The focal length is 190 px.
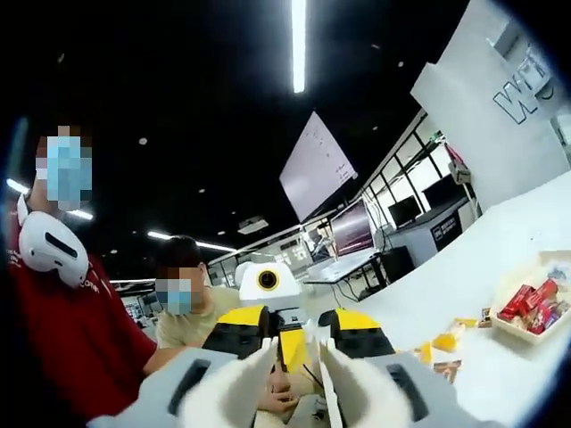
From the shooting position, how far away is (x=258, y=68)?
4.488ft

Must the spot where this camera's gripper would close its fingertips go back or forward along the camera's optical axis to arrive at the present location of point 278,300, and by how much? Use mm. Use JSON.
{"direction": "forward", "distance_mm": 90}

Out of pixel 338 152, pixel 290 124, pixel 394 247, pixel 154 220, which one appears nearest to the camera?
pixel 338 152

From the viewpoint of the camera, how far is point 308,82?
176.0 centimetres

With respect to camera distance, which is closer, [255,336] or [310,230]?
[255,336]

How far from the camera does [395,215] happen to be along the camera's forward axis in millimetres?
2702

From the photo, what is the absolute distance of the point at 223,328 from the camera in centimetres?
7.3

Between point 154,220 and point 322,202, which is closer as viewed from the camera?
point 322,202

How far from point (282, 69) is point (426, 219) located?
250.5cm

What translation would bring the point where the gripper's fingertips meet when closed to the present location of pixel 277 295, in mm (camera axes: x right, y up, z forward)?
(-35, -33, 91)

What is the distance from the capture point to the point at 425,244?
6.390 ft

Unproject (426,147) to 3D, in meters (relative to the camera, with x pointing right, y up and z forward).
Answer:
(2.627, 1.553, 2.945)

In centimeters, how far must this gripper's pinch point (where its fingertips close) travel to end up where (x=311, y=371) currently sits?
30.2

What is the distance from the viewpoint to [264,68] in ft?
4.569

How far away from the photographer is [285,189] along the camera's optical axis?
1230 mm

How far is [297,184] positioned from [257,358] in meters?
1.042

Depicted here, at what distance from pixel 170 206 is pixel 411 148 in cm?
506.5

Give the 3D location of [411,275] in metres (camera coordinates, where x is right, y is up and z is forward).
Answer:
(0.432, -0.196, 0.596)

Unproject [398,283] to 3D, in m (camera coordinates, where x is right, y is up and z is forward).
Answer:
(0.380, -0.222, 0.608)

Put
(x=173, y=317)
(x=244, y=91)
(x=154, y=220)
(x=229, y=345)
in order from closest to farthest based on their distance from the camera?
1. (x=229, y=345)
2. (x=173, y=317)
3. (x=244, y=91)
4. (x=154, y=220)

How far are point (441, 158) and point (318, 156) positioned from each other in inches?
134.08

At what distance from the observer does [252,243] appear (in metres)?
5.038

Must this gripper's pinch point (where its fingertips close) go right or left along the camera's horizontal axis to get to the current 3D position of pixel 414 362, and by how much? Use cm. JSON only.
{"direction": "right", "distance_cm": 3.2}

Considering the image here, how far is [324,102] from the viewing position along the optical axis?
2159 mm

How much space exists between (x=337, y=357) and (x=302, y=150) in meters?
0.950

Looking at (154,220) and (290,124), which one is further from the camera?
(154,220)

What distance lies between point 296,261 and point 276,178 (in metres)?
2.153
